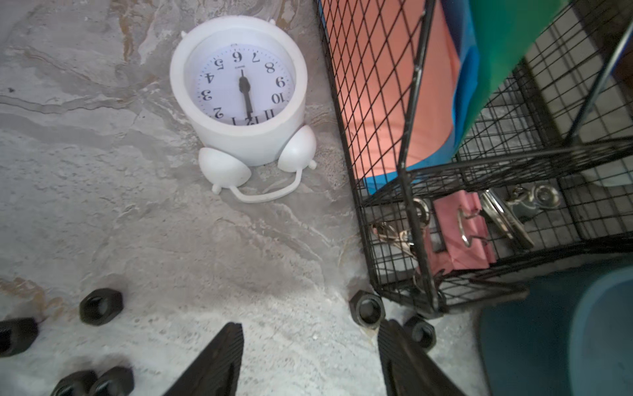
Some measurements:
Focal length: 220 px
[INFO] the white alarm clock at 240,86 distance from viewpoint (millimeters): 149
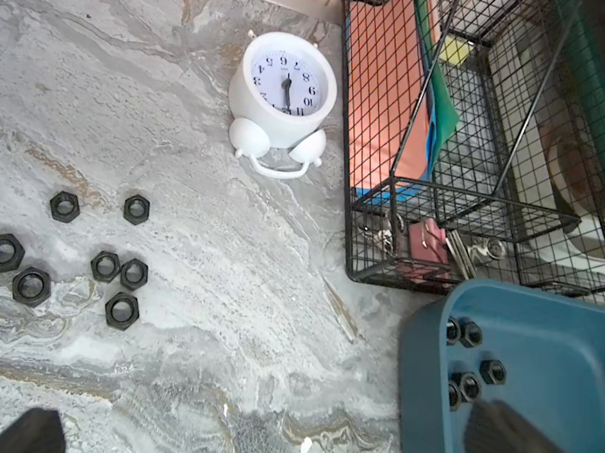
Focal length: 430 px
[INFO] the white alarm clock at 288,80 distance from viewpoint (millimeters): 355
